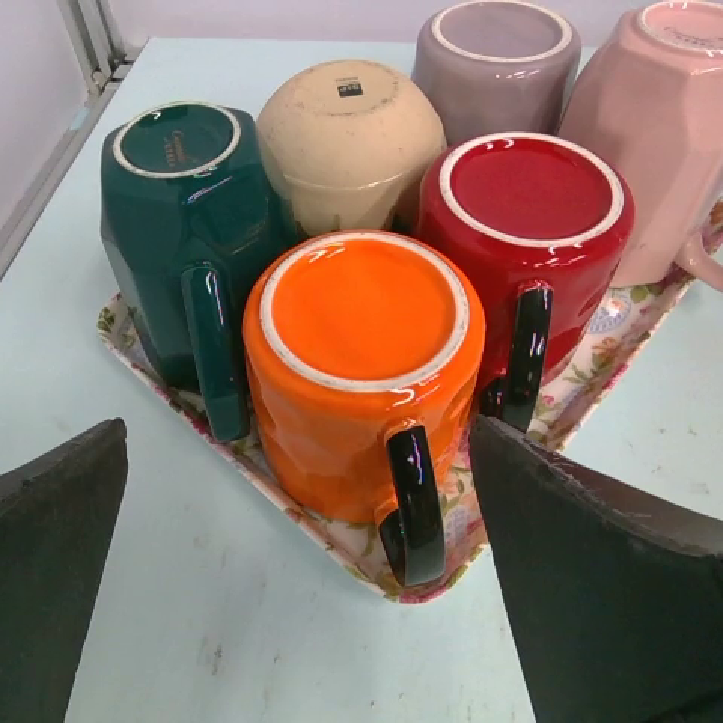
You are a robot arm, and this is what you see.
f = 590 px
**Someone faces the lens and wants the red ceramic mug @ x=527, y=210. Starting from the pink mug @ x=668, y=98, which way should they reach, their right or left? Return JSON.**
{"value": "right"}

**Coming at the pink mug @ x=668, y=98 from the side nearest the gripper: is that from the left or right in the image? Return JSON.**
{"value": "left"}

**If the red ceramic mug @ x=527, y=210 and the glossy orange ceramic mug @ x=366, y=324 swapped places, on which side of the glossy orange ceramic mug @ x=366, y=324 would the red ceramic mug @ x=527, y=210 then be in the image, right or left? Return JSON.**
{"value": "left"}

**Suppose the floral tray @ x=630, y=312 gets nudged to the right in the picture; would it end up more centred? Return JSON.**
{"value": "no"}

